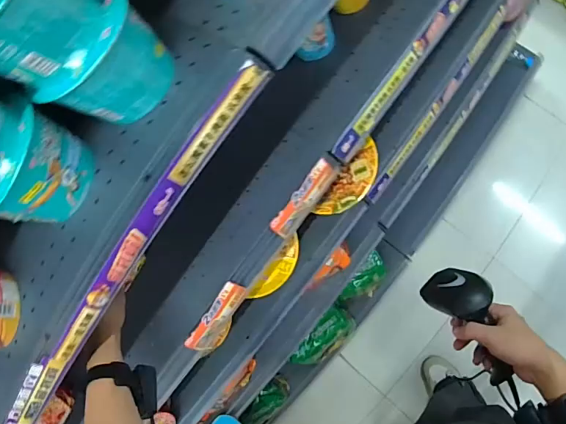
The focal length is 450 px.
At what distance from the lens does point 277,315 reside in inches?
36.66

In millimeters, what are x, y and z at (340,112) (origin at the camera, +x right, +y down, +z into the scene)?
(91, -155, 686)

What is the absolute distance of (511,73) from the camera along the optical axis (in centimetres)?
135.3

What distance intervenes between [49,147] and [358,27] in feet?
1.742

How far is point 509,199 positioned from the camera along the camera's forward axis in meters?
1.400

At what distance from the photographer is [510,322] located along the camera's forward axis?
1.588 feet

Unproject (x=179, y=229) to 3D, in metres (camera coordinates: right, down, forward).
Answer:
(-0.165, 0.027, 0.711)

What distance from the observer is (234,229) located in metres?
0.696

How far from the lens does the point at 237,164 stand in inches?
28.41

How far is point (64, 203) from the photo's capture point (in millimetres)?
427

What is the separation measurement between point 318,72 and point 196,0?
288mm

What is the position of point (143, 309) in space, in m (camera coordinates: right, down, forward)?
(-0.235, 0.162, 0.723)

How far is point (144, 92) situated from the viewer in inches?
16.42

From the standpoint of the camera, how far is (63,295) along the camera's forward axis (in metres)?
0.434
